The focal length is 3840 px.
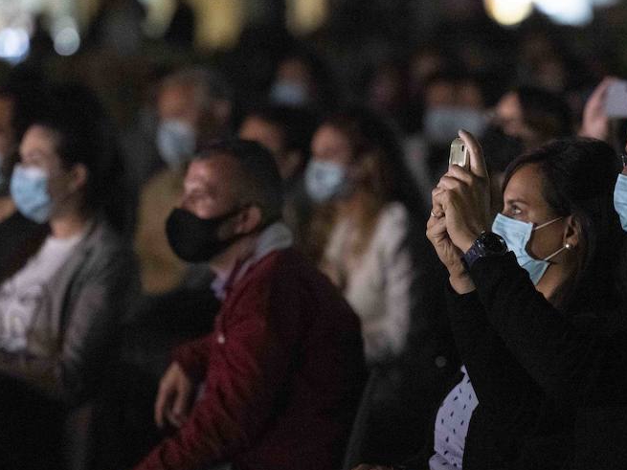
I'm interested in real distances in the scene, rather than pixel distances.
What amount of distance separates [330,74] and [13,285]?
12420 mm

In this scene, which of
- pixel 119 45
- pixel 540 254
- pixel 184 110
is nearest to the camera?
pixel 540 254

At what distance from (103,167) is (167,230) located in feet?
7.06

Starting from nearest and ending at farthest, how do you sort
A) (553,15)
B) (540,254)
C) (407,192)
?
(540,254), (407,192), (553,15)

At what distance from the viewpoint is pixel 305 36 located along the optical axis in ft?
128

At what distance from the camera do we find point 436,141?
64.5 feet

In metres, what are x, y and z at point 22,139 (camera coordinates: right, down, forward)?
(-0.97, -0.32, 12.89)

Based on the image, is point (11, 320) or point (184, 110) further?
point (184, 110)

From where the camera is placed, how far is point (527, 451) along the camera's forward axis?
8231mm

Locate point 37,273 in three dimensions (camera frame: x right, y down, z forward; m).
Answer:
(-0.89, 0.12, 12.38)

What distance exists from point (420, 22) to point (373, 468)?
40630mm

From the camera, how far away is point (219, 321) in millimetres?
10675

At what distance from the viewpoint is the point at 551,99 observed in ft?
45.2

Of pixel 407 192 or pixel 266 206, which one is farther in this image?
pixel 407 192

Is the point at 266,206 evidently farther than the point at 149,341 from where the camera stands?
No

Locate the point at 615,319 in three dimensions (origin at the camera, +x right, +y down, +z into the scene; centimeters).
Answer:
(64, 18, 809)

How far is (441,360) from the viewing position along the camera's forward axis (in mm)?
12203

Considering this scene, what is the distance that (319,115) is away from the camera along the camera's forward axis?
687 inches

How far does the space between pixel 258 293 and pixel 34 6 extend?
192 ft

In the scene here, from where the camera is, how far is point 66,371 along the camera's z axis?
38.9 feet

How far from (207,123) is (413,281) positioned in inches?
137

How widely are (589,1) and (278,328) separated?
55.4 meters

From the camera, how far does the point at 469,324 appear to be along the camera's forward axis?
802 cm
